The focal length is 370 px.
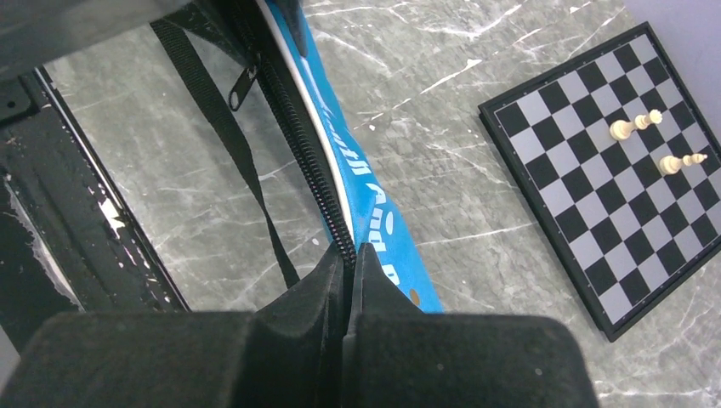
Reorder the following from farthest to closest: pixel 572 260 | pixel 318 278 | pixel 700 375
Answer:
pixel 700 375
pixel 572 260
pixel 318 278

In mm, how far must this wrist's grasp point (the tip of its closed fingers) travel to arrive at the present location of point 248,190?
256

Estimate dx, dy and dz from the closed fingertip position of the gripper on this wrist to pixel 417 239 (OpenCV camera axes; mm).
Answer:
(62, 22, 261)

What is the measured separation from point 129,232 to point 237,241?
0.098 meters

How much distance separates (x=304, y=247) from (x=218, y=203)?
9.6 cm

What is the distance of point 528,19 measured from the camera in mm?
496

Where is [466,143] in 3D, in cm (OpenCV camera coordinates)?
(11.9, -7.1, 44.3)

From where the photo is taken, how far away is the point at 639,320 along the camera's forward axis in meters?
0.462

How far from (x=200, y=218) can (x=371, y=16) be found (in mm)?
304

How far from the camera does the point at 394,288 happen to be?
3.68 inches

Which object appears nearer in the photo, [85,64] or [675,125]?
[85,64]

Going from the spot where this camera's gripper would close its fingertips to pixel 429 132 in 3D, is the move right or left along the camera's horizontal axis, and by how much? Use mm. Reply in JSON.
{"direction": "right", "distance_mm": 79}

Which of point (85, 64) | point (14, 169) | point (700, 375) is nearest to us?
point (14, 169)

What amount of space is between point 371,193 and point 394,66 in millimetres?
317

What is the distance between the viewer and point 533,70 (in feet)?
1.590

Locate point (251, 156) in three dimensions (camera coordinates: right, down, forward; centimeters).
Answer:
(-12.0, -4.7, 38.2)

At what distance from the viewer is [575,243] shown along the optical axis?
0.433 m

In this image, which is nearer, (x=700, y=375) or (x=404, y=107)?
(x=404, y=107)

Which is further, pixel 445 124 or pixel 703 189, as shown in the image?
pixel 703 189

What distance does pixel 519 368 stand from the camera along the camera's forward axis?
0.100ft

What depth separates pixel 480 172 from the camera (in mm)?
442

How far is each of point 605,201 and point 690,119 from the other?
0.202 m

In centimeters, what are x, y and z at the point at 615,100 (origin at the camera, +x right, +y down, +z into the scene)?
(32.8, -13.4, 48.1)

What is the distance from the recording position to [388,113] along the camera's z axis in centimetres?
42.6

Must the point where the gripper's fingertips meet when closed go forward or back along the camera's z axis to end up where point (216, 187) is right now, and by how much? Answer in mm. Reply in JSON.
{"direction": "forward", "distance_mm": 220}

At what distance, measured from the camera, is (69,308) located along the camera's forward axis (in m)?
0.318

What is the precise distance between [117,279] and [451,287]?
332 mm
